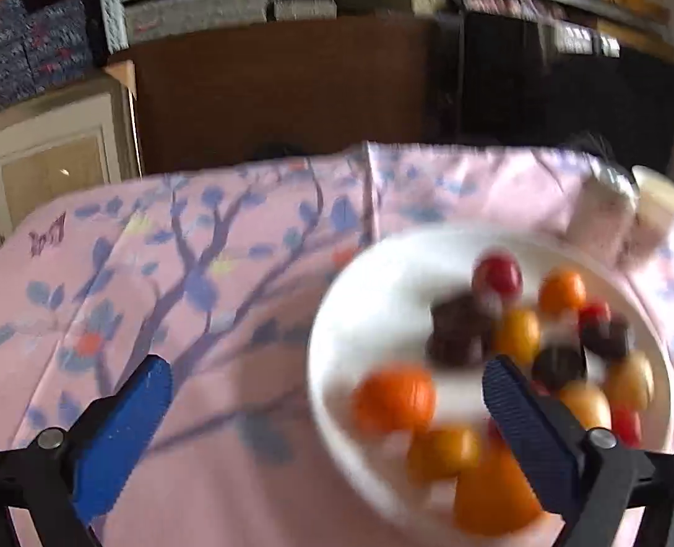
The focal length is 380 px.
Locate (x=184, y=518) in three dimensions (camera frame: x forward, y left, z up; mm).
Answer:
(166, 82, -137)

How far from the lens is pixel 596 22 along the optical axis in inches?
30.58

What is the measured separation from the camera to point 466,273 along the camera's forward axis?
295 millimetres

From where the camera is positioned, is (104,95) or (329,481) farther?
(104,95)

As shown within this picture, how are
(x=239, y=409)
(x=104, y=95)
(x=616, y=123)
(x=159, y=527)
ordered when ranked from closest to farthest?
(x=159, y=527)
(x=239, y=409)
(x=104, y=95)
(x=616, y=123)

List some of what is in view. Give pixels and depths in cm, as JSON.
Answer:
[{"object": "plate", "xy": [395, 292], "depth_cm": 27.8}]

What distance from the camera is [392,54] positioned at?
2.808ft

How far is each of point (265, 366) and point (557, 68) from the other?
1.067 meters

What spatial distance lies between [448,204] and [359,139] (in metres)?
0.666

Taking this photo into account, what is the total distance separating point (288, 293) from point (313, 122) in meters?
0.761

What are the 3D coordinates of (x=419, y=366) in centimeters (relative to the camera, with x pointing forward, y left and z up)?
(24.0, -5.4, -6.1)

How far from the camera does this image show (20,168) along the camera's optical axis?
79.5cm

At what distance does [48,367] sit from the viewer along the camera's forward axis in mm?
230

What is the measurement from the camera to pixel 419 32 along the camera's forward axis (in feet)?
2.706

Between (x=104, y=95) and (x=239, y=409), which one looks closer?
(x=239, y=409)

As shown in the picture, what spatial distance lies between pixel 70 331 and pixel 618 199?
0.483m

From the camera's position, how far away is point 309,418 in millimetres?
219

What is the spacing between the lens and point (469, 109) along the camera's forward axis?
0.888m
